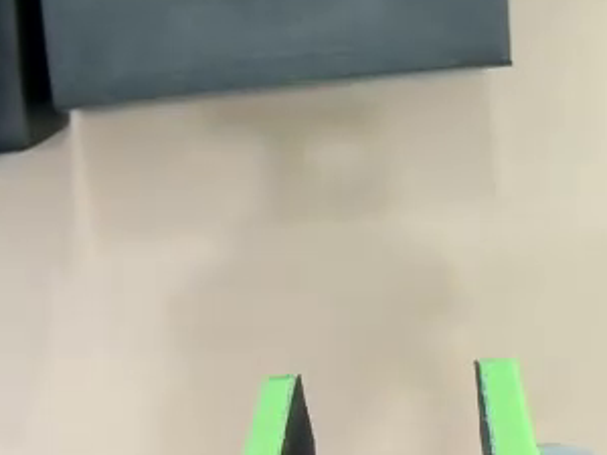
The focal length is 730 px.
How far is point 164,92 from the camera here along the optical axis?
32.5 cm

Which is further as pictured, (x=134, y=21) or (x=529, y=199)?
(x=529, y=199)

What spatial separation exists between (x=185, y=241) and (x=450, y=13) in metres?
0.18

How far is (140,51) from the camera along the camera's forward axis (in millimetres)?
319

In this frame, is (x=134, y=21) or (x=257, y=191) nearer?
(x=134, y=21)

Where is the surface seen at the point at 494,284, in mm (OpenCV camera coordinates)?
(104, 31, 390)

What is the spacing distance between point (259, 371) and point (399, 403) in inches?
3.08

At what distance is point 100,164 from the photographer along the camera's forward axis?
1.269 ft

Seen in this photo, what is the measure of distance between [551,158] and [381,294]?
0.394 ft

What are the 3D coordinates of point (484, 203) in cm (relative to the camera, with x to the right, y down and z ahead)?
(9.8, -1.3, 38.8)

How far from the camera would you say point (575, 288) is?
0.39 meters

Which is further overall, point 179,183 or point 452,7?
point 179,183

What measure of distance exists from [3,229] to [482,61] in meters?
0.27

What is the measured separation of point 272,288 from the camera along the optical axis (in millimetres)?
390

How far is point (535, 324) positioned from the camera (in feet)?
1.28

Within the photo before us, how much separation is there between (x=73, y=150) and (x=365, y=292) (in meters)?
0.18

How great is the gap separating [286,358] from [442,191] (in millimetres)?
123

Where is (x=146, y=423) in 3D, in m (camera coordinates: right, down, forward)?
(-0.088, 0.108, 0.393)

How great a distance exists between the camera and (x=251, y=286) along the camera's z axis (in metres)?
0.39

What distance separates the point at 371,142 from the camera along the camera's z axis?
0.39 m

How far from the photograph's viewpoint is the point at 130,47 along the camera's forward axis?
31.8 cm
